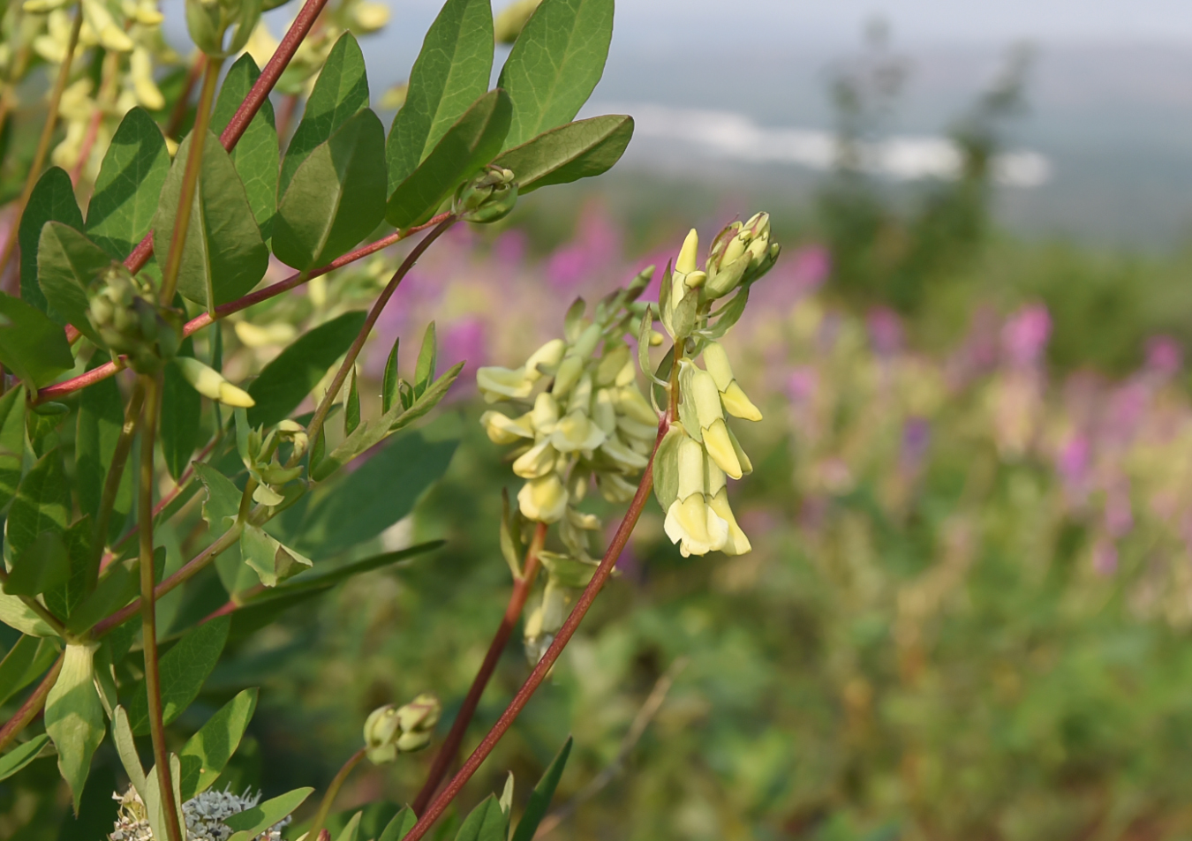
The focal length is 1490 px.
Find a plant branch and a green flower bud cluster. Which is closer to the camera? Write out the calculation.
Plant branch: at (238, 306), depth: about 27.5 cm
Green flower bud cluster: at (133, 320), depth: about 22.8 cm
Compare the depths: 22.8 < 27.5
Answer: green flower bud cluster
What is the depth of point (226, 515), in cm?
27.5
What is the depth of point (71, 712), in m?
0.26
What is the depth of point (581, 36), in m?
0.29
